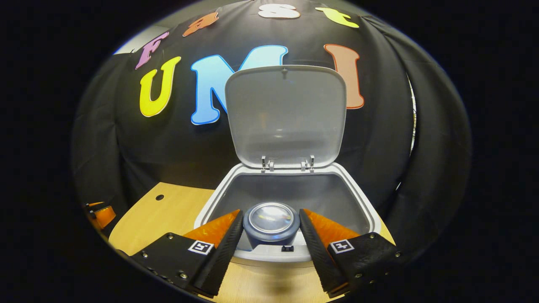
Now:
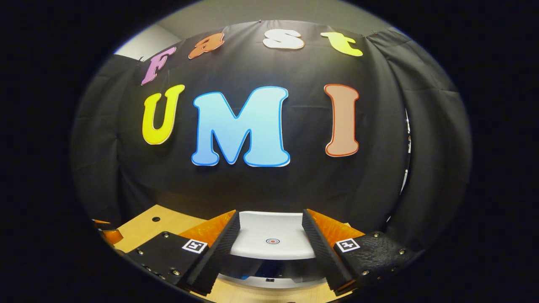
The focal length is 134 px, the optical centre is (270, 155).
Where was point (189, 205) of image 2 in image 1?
[192, 173]
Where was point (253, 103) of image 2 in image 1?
[252, 58]
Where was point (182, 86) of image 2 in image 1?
[178, 58]
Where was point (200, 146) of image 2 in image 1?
[200, 105]
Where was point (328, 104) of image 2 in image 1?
[329, 60]
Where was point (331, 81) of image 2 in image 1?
[330, 42]
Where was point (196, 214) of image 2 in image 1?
[200, 184]
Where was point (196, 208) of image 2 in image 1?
[199, 176]
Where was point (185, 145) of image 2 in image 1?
[184, 110]
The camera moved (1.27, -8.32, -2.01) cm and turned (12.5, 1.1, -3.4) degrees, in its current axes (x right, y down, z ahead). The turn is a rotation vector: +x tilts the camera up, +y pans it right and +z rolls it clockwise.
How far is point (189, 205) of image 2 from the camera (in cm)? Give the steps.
Match in image 1: (192, 173)
Lens distortion: too large to triangulate
Estimated depth ≈ 51.1 cm
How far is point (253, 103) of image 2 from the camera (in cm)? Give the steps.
Match in image 1: (252, 58)
Lens distortion: too large to triangulate
Estimated depth ≈ 41.8 cm
